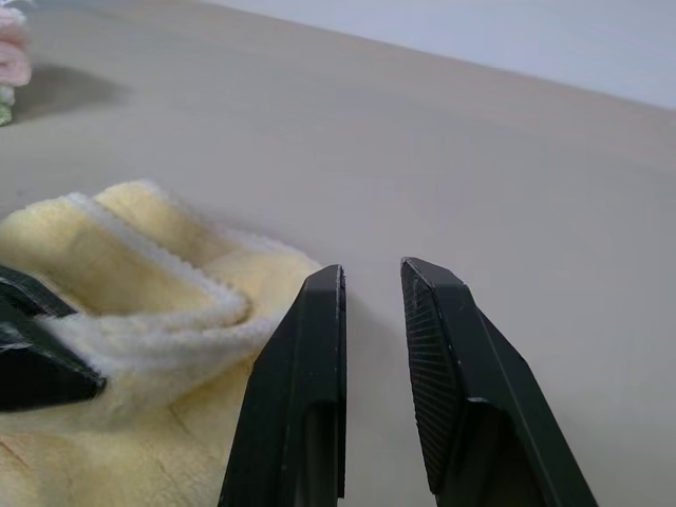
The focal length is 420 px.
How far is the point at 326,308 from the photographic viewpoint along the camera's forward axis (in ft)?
0.243

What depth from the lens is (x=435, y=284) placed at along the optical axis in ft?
0.256

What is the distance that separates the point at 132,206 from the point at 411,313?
15.1cm

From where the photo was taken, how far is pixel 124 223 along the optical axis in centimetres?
17.9

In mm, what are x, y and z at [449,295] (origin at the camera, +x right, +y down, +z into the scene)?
(21, 8, 75)

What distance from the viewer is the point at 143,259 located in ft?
0.559

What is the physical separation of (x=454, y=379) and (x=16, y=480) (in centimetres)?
14.5

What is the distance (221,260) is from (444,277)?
130 mm

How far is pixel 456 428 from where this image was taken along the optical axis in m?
0.062

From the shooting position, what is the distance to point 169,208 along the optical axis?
0.195 m

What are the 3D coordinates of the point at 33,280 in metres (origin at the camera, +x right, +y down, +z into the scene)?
(-0.080, 0.007, 0.109)

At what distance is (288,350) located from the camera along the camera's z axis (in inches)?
2.65

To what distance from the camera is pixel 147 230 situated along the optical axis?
0.184 m

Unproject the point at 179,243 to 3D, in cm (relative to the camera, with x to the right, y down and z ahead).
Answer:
(-7.0, -0.4, 18.8)

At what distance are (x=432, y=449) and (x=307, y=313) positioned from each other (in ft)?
0.102

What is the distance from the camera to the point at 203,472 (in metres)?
0.120

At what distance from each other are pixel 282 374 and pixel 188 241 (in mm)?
141
